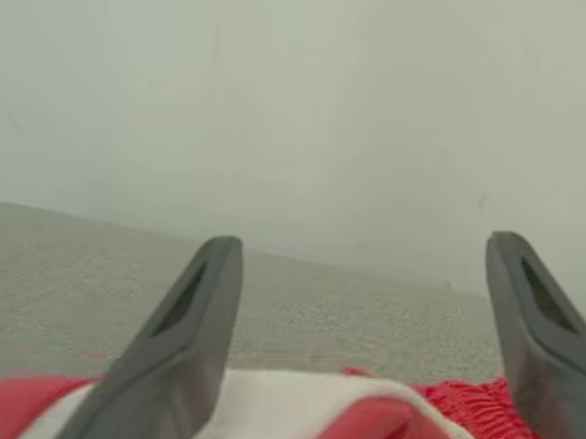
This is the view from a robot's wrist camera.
estimated 3D distance, the spot at pixel x=569, y=46 to the spot at pixel x=338, y=283	26.2cm.
the spot at pixel x=66, y=174 to the spot at pixel x=301, y=239 straight line	32.6cm.
the spot at pixel x=452, y=138 distance from the spot at pixel x=67, y=87	45.3cm.
viewer distance to the spot at pixel x=66, y=174	79.3cm.
